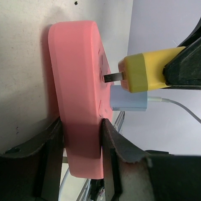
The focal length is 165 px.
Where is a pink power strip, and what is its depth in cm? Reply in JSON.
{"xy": [78, 84], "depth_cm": 11.2}
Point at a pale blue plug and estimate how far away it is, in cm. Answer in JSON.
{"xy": [128, 100], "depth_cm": 18.4}
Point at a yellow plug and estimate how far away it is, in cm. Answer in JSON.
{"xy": [140, 71], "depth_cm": 11.4}
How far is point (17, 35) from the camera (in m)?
0.093
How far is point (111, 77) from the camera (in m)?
0.132
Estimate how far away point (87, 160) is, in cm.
13.8
